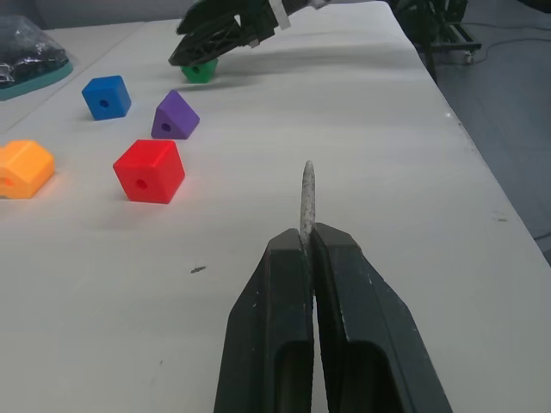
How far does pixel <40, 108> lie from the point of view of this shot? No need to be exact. Roughly 35 centimetres from the viewpoint.
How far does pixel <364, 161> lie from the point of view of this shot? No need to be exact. Roughly 23 centimetres from the viewpoint.
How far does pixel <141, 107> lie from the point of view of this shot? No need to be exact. Roughly 32 centimetres from the viewpoint.
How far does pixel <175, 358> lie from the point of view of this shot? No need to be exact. Roughly 14 centimetres from the viewpoint.
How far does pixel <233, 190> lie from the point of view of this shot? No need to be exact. Roughly 22 centimetres from the viewpoint.
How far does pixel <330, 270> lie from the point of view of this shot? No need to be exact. Roughly 7 centimetres from the viewpoint.
